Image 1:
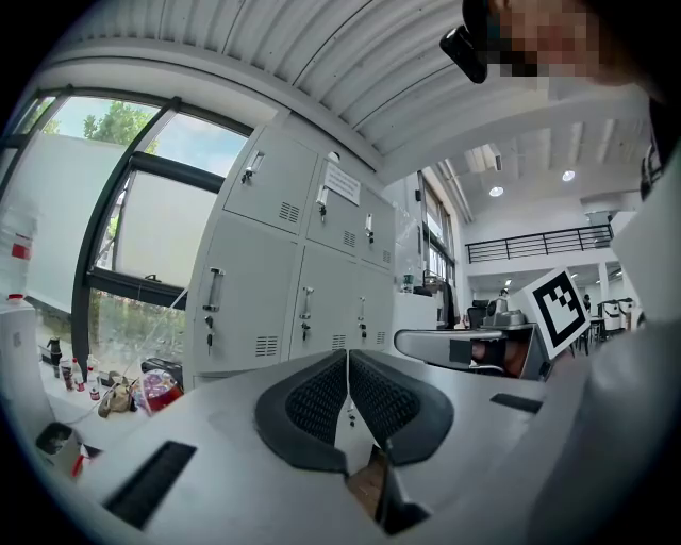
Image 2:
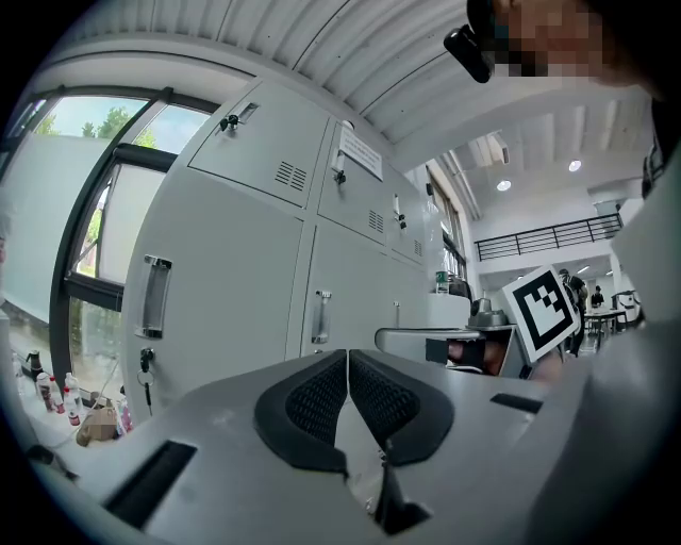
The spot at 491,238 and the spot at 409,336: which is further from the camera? the spot at 491,238
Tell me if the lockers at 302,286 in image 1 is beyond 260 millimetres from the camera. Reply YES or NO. YES
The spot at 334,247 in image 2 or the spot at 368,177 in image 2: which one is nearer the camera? the spot at 334,247 in image 2
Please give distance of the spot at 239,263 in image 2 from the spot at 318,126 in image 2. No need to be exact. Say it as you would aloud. four hundred eighty millimetres
